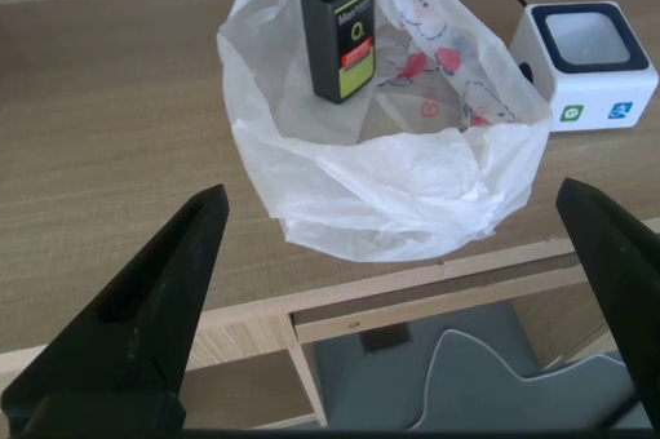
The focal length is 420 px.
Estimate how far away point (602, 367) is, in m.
0.934
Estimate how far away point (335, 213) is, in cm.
25.9
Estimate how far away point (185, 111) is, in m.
0.397
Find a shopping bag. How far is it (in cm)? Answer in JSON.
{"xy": [382, 168], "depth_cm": 22.8}
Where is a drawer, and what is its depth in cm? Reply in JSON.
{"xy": [455, 298], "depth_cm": 41.4}
